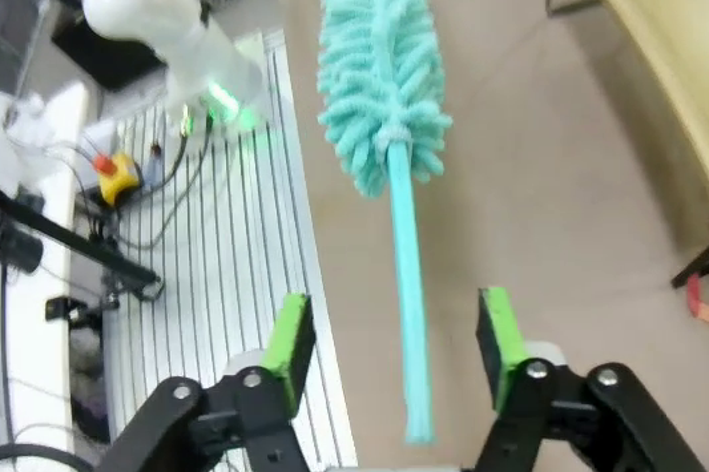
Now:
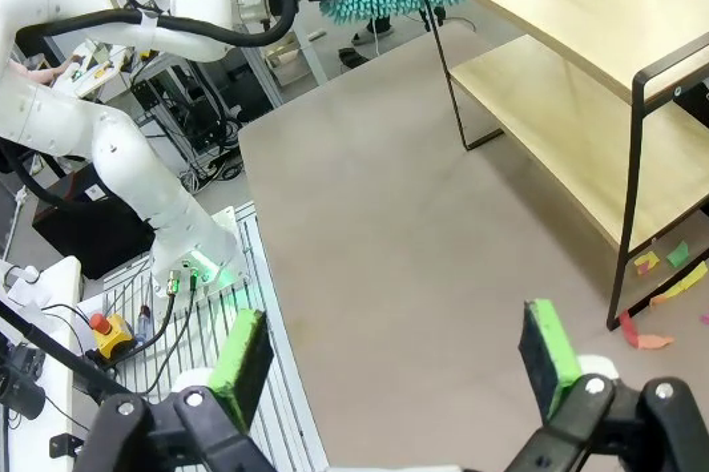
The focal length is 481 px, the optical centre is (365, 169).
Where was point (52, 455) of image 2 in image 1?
[47, 318]
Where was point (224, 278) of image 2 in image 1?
[244, 119]
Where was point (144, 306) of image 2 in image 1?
[155, 144]
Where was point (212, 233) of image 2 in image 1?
[234, 66]
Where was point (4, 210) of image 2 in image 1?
[27, 23]
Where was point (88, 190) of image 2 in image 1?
hidden
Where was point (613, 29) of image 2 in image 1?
out of view
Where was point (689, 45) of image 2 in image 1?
out of view
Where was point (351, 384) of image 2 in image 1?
[375, 286]
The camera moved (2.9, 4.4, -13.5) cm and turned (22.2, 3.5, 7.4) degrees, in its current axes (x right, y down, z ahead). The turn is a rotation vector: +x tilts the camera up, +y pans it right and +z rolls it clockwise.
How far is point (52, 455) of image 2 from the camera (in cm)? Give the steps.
In image 1: (47, 318)
Lens distortion: too large to triangulate
Estimated depth ≈ 62.7 cm
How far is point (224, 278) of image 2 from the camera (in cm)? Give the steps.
In image 1: (244, 119)
Lens distortion: too large to triangulate
Estimated depth ≈ 95.2 cm
